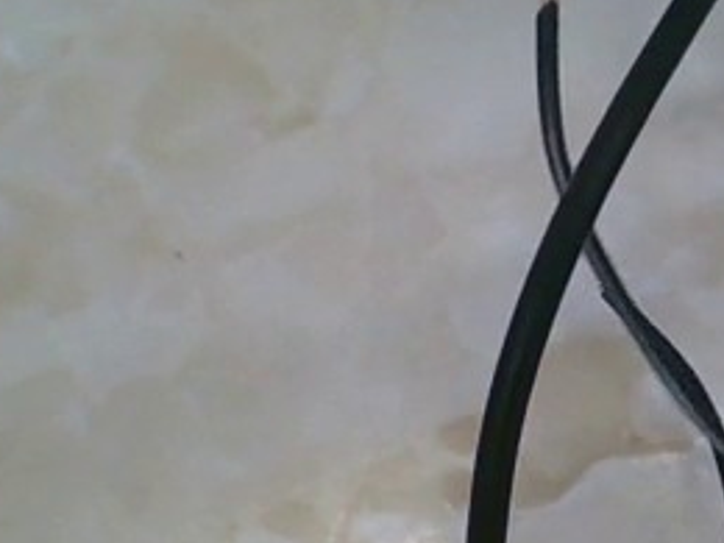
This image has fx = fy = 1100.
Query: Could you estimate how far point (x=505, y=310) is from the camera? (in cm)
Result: Approximately 20.5 centimetres.
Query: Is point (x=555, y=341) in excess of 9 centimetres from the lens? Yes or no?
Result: Yes.
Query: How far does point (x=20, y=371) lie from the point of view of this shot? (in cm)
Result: Approximately 21.8 centimetres.
